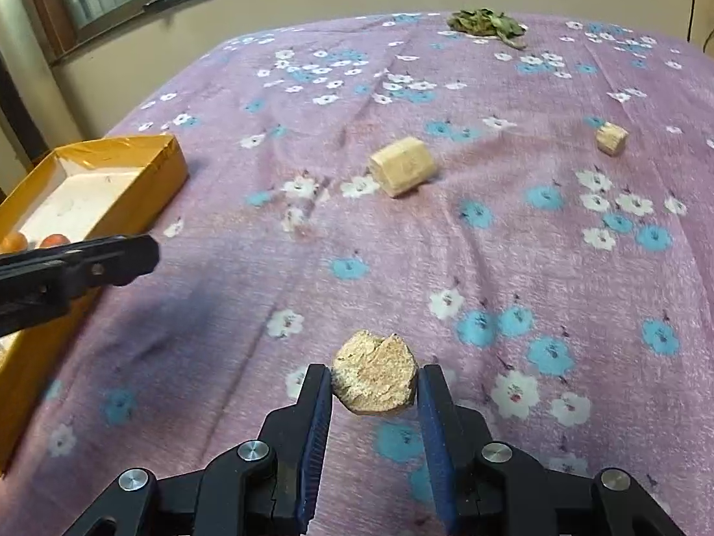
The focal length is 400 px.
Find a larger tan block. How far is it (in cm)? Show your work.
Pixel: (402, 164)
Edge pixels: (389, 145), (416, 187)
Size in pixels = sqrt((416 - 389)**2 + (187 - 145)**2) = 50 px
True size ~ 3.2 cm
Depth = focal length * true size / size in pixels = 400 * 3.2 / 50 = 25.6 cm
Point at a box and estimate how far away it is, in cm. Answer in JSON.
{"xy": [139, 177], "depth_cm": 27.1}
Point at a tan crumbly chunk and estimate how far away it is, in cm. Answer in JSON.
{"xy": [374, 372], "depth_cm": 12.0}
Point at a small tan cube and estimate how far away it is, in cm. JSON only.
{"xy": [611, 140], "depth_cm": 24.8}
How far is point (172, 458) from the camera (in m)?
0.161
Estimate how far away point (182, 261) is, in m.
0.252
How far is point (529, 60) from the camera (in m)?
0.396
